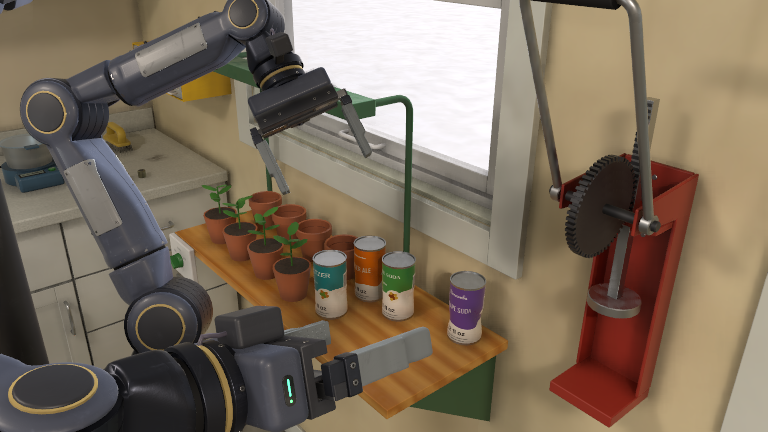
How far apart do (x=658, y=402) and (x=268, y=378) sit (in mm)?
817

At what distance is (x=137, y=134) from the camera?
2.341 meters

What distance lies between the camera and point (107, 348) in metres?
1.956

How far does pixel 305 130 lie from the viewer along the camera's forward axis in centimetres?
166.3

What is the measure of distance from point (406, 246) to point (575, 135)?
45.0 cm

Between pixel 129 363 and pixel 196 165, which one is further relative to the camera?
pixel 196 165

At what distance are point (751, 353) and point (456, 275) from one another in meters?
0.492

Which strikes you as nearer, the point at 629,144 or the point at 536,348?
the point at 629,144

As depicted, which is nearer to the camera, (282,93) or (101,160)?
(282,93)

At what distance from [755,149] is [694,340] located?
0.968ft

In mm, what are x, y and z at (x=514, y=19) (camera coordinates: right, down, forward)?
(205, -308, 990)

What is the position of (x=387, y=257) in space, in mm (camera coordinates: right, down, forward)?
(7, 81, 1235)

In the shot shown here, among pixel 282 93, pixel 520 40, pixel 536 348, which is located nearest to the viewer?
pixel 282 93

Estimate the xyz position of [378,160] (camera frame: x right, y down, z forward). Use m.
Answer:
(-0.013, -0.128, 1.450)

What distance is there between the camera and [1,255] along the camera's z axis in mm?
675

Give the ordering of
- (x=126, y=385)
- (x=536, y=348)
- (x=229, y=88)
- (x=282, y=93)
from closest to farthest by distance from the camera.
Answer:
1. (x=126, y=385)
2. (x=282, y=93)
3. (x=536, y=348)
4. (x=229, y=88)

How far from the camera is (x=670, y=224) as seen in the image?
2.788 feet

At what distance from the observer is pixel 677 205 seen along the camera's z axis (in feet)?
2.729

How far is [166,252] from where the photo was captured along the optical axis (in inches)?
37.35

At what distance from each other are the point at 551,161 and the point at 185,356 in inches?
22.73

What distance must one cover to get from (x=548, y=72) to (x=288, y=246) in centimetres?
79.1

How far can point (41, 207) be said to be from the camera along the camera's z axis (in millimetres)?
1733

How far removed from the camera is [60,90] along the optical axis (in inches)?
34.19
